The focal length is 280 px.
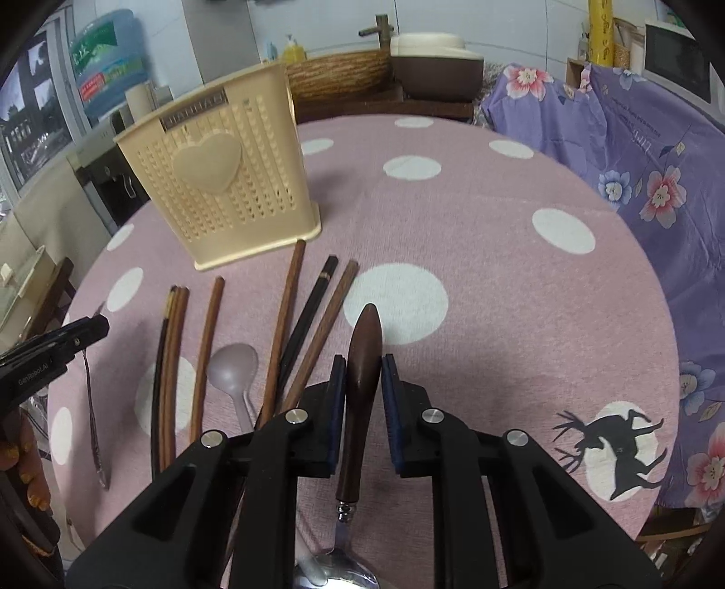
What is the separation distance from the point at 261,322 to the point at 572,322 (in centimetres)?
22.5

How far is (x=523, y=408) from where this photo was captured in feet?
0.422

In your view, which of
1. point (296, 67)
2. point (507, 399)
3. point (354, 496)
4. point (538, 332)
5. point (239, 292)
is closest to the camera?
point (354, 496)

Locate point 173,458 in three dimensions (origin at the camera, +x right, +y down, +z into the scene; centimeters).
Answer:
(-12.5, 11.0, 12.8)

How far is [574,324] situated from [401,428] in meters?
0.161

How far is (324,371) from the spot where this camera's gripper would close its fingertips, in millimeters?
43

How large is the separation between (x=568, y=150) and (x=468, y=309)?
62.9 cm

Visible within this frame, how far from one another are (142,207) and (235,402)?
19.70 inches

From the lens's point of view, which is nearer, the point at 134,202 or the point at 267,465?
the point at 267,465

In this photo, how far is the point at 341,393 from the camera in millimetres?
98

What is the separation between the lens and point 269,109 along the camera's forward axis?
15.0 centimetres

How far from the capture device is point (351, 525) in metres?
0.103

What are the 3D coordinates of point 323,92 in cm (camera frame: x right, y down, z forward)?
(-10.9, -55.3, 62.3)

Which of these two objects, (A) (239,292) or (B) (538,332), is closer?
(B) (538,332)

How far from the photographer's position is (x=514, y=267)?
7.65 inches

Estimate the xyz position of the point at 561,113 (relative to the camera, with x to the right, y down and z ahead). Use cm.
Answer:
(48.3, -43.7, 44.2)

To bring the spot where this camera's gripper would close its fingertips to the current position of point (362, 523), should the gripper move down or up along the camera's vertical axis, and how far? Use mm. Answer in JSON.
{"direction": "down", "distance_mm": 79}

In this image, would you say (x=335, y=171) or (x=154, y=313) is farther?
(x=335, y=171)

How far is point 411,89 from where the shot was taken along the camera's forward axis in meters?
0.552

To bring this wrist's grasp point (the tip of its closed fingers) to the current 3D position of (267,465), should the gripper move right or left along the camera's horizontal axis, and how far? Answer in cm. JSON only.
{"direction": "left", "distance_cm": 2.5}

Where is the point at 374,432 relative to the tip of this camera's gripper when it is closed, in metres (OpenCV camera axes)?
(0.005, 0.038, 0.007)

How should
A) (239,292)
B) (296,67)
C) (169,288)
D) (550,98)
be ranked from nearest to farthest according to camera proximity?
(239,292) < (169,288) < (550,98) < (296,67)

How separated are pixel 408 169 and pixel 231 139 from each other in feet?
0.709

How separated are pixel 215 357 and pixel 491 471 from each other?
0.184 metres

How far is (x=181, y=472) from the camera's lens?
48mm

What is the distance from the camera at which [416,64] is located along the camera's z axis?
1.558 ft

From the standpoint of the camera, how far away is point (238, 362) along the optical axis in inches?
6.82
